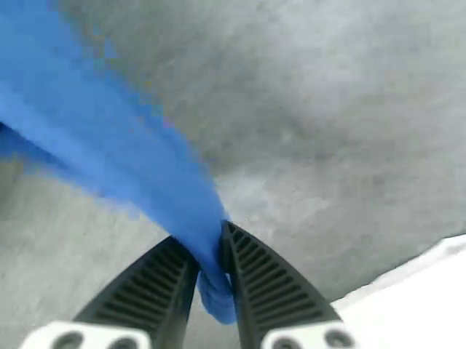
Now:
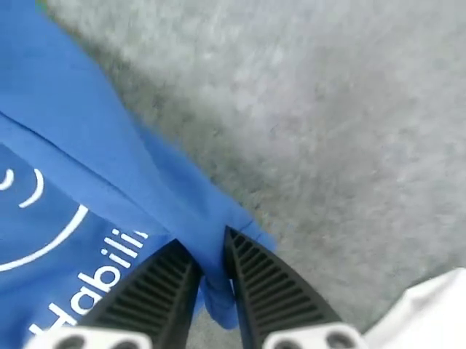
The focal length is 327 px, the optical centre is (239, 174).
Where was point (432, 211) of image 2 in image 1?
out of view
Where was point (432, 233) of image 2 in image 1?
out of view
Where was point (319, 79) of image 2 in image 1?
[415, 67]
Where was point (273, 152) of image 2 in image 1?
[367, 121]
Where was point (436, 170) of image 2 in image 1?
out of view
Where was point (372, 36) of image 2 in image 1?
out of view
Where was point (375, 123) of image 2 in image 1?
[454, 108]
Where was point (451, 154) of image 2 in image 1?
out of view
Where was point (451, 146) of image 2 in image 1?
out of view
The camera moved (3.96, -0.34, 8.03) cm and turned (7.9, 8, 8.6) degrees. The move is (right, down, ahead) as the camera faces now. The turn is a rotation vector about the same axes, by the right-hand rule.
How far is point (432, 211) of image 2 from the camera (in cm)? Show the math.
Same point in image 1: out of view, so can't triangulate
Estimated depth ≈ 23.9 cm
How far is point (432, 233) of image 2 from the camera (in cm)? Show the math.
Same point in image 1: out of view, so can't triangulate
Estimated depth ≈ 23.8 cm
